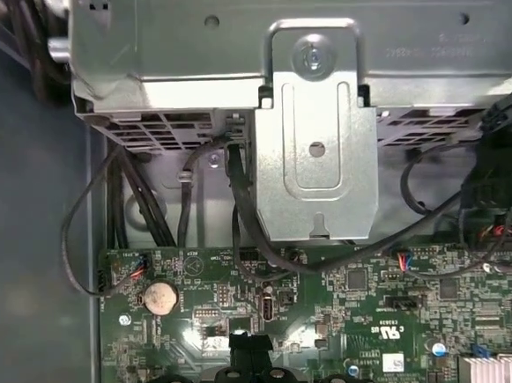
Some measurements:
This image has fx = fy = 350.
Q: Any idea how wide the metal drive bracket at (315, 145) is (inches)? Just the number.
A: 1.9
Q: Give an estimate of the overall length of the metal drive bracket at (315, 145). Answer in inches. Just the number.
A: 3.5
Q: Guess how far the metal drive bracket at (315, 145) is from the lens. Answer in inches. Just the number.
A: 5.5
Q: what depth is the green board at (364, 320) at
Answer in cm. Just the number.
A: 22.1
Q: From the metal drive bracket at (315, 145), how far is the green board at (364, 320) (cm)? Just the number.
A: 13.6
